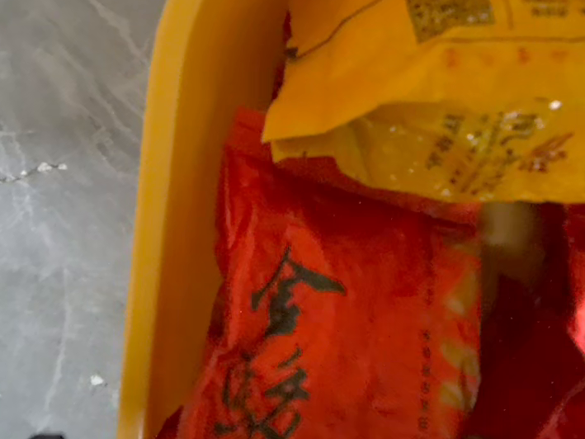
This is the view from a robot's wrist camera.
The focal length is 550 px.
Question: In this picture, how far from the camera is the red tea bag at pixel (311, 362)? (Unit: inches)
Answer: 3.6 in.

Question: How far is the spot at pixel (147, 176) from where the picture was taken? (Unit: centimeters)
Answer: 9.7 cm.

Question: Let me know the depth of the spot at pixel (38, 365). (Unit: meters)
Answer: 0.179 m.

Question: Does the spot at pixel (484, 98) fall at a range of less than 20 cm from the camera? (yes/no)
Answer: Yes.

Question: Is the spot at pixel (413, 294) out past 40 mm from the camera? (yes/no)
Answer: Yes.

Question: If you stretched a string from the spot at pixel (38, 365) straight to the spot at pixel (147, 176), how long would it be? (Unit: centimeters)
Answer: 11.2 cm.

